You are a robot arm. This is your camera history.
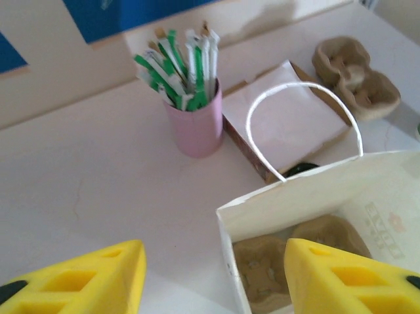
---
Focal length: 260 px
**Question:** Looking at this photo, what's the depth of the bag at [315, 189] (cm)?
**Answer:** It's roughly 29.2 centimeters from the lens.

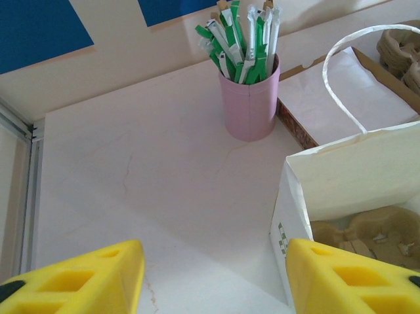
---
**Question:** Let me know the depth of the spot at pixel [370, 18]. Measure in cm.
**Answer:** It's about 67.5 centimeters away.

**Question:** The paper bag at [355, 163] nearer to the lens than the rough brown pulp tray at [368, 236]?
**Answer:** Yes

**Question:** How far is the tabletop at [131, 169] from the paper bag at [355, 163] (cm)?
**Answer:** roughly 41.6 centimeters

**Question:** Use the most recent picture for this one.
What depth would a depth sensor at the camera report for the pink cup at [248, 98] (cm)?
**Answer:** About 42.4 centimeters from the camera.

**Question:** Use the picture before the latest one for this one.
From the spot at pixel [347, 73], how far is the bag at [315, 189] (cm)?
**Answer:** Roughly 37.3 centimeters.

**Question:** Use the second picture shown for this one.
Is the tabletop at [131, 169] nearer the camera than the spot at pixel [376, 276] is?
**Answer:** No

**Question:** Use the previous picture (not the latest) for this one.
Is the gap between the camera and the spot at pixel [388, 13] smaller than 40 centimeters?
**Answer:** No

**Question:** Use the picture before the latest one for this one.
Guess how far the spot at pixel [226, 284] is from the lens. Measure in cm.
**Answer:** I'd estimate 42.6 centimeters.

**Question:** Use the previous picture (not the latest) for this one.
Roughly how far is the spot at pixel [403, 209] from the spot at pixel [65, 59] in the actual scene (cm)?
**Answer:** About 65.6 centimeters.

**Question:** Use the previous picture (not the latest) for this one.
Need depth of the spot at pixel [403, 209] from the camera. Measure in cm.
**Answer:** Roughly 29.6 centimeters.

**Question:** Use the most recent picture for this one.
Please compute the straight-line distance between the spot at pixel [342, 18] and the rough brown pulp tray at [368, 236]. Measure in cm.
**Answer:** I'd say 59.3 centimeters.

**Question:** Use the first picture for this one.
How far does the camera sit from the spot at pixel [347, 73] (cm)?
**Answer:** About 54.3 centimeters.

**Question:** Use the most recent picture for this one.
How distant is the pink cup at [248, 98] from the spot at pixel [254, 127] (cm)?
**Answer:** They're about 8.1 centimeters apart.

